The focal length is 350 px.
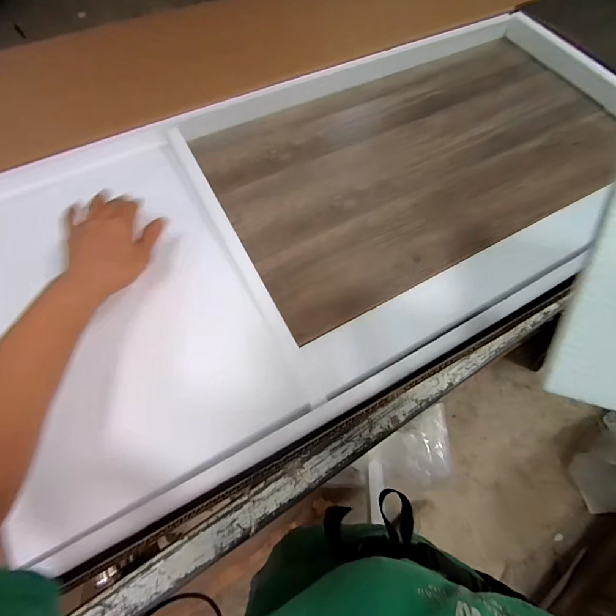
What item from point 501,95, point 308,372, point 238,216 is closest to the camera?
point 308,372

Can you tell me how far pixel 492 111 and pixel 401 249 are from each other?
408mm

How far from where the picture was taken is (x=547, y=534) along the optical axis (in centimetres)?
129.8

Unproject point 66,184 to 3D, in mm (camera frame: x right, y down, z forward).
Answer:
(-375, -193, 521)

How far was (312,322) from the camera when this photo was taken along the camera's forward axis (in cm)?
45.9

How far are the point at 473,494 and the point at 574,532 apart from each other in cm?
35.6

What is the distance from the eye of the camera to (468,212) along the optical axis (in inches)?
22.14

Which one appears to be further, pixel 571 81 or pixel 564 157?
pixel 571 81

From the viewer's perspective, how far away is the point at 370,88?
2.307 feet

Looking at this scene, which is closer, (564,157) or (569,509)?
(564,157)

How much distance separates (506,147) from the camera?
623 mm

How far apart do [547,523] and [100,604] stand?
1474 millimetres

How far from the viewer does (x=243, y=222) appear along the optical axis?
1.715ft

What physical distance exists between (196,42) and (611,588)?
182.3 centimetres

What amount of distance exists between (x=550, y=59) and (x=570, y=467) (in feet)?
4.548

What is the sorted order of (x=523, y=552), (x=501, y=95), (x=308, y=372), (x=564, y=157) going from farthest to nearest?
(x=523, y=552), (x=501, y=95), (x=564, y=157), (x=308, y=372)

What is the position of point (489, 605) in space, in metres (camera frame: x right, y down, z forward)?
(0.119, 0.195, 0.241)

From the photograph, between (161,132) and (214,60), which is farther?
(214,60)

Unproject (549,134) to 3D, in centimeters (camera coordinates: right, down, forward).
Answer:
(44.8, -32.5, 64.3)

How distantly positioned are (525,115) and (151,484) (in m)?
0.871

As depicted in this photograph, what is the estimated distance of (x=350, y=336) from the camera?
455mm

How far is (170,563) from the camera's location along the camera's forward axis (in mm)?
473

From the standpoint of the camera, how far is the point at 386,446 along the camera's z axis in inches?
41.63
